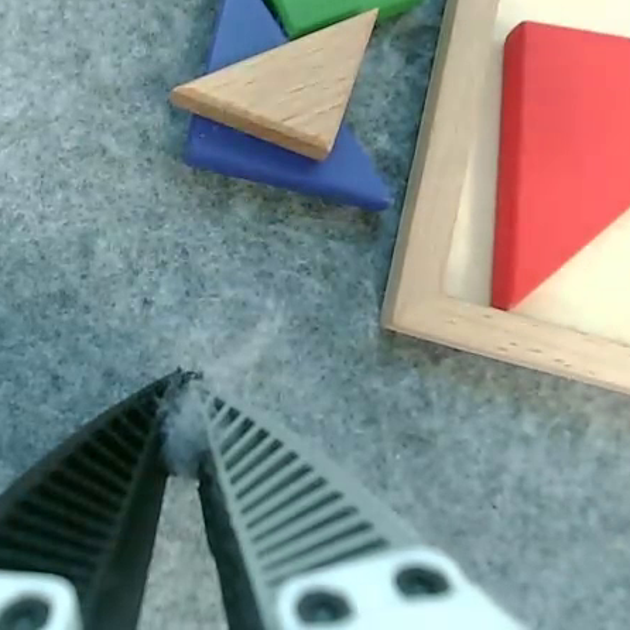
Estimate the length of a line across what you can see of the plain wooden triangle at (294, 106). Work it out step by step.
Actual span ≈ 2.4 cm
Edge pixels: (272, 50), (314, 157)
Apparent span = √((314 - 272)² + (157 - 50)²) = 115 px
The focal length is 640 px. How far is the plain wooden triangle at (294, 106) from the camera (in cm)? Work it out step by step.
Distance = focal length · actual span / apparent span = 640 · 2.4 / 115 = 13.4 cm
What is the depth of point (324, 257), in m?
0.14
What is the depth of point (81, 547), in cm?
8.4
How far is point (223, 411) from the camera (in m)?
0.11
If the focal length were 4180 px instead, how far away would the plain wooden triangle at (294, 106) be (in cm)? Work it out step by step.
Distance = focal length · actual span / apparent span = 4180 · 2.4 / 115 = 87.2 cm
